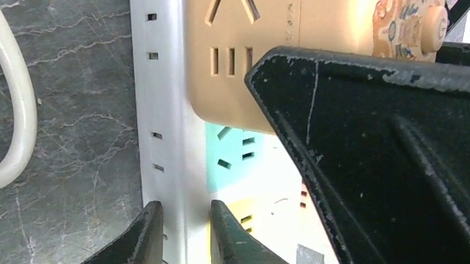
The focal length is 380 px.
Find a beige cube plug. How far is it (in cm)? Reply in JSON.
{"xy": [356, 3], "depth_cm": 7.8}
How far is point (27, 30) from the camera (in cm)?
12.0
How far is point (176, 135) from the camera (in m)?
0.13
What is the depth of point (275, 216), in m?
0.18
